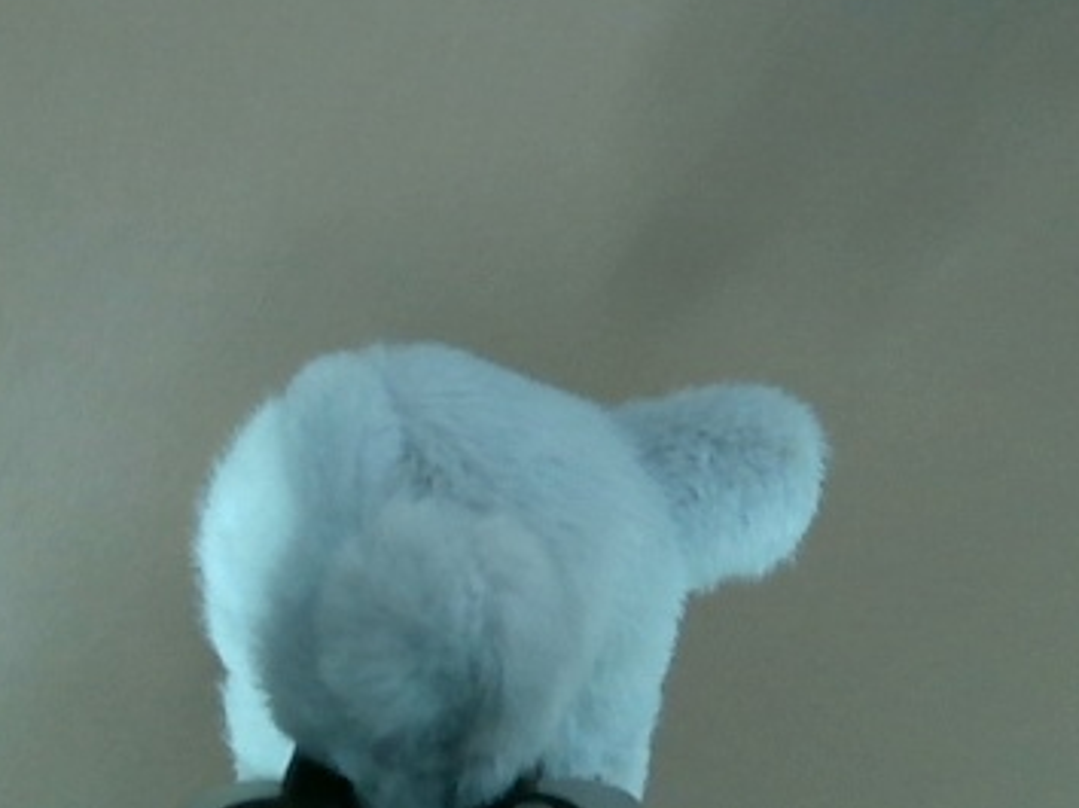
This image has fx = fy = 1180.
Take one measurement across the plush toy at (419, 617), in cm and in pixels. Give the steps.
Real size: about 7.2 cm
Endpoints: (211, 486), (647, 761)
Apparent size = sqrt((647 - 211)^2 + (761 - 486)^2) = 515 px
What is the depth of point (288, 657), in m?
0.15
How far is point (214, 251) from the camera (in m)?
0.34
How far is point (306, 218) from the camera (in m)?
0.33
